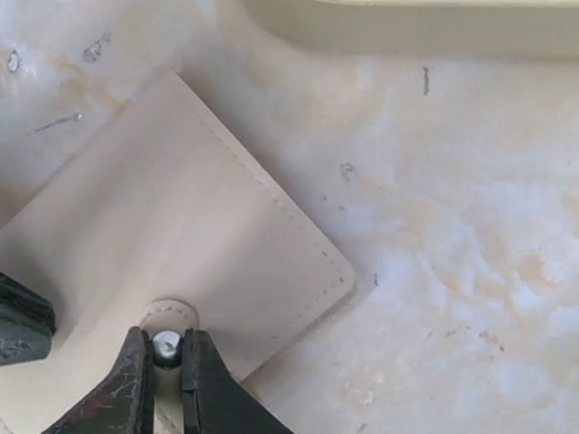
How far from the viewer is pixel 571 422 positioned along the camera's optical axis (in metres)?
0.166

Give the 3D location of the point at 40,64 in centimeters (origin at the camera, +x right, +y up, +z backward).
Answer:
(-7.2, 4.4, -16.0)

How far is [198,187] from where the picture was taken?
0.488ft

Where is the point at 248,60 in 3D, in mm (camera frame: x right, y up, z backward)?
(-12, 43, -162)

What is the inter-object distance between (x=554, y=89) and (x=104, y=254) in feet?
0.412

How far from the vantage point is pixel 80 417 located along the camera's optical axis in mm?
83

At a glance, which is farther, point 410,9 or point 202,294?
point 202,294

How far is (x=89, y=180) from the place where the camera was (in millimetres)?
149

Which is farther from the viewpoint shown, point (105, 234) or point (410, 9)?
point (105, 234)

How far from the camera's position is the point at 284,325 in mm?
150

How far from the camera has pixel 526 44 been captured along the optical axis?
148mm

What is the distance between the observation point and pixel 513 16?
0.129 m

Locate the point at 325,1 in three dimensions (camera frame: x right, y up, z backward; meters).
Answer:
(0.006, 0.043, -0.120)

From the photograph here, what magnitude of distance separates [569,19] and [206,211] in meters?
0.088

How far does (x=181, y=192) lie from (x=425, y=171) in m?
0.066

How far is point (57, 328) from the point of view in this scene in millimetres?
148

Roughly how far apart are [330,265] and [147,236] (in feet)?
0.158

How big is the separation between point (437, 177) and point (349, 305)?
0.042 meters

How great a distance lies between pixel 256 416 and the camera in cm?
8.7

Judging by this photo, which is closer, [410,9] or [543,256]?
[410,9]

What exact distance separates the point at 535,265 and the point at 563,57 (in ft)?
0.178
